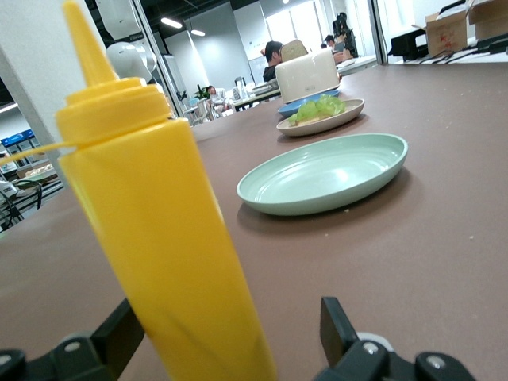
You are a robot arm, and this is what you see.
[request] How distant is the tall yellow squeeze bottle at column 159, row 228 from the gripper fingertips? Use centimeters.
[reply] approx. 8.2cm
